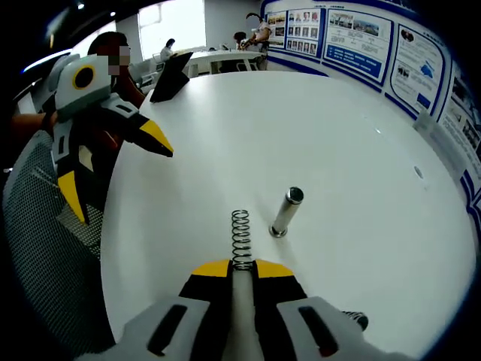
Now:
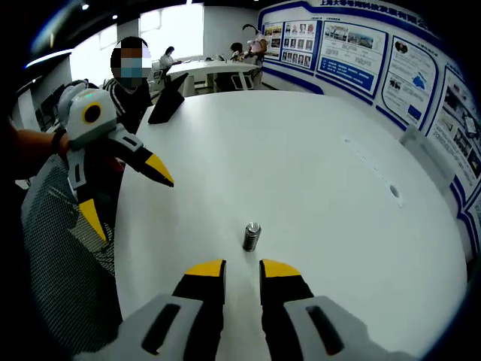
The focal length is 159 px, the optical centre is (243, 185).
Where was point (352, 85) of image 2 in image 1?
[359, 72]
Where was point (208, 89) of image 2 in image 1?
hidden
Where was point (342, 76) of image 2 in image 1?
[349, 63]
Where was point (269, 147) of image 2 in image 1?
[286, 120]
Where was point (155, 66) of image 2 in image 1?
[157, 59]
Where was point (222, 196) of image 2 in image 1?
[236, 171]
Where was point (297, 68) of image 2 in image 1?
[303, 56]
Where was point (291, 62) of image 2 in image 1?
[297, 50]
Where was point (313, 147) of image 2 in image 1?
[333, 122]
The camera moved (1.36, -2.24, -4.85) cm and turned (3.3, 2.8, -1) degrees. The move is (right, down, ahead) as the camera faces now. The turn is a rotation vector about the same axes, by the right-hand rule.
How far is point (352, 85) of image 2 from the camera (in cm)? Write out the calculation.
Same point in image 1: (359, 72)
Lens distortion: too large to triangulate
Estimated depth ≈ 149.2 cm
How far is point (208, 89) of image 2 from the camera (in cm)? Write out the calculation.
Same point in image 1: hidden, so can't triangulate
Estimated depth ≈ 312.5 cm
